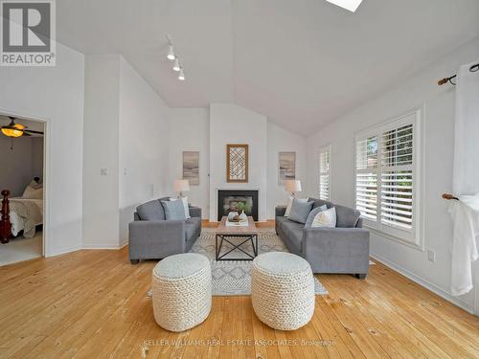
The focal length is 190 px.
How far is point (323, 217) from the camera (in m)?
2.61
